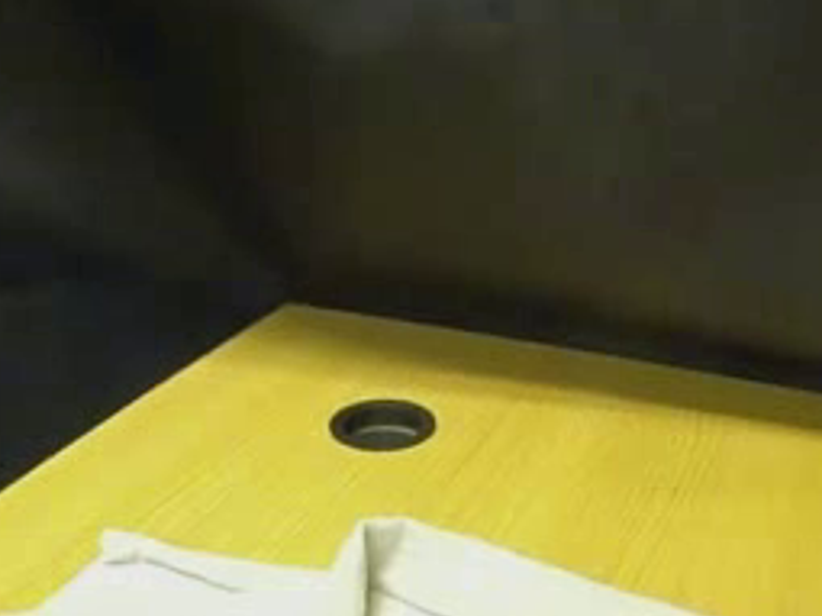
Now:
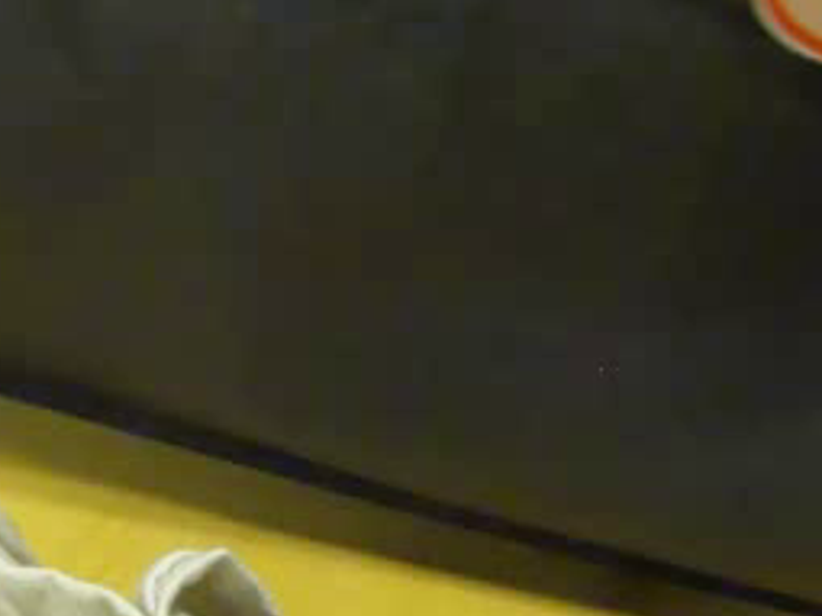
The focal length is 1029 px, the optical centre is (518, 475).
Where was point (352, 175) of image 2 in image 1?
[708, 49]
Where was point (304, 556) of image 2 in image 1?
[703, 439]
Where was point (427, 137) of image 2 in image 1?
[765, 4]
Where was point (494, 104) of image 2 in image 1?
out of view
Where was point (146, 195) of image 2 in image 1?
[527, 94]
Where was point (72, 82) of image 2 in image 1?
[443, 1]
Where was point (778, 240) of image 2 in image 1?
out of view
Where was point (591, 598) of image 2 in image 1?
out of view
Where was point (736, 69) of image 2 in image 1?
out of view
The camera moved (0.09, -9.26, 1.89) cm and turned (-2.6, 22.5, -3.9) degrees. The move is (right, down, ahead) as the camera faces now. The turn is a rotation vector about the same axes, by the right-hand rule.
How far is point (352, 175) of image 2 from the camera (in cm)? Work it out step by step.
In image 1: (708, 49)
Lens distortion: too large to triangulate
Estimated depth ≈ 37.2 cm
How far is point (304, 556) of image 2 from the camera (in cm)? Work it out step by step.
In image 1: (703, 439)
Lens distortion: too large to triangulate
Estimated depth ≈ 52.0 cm
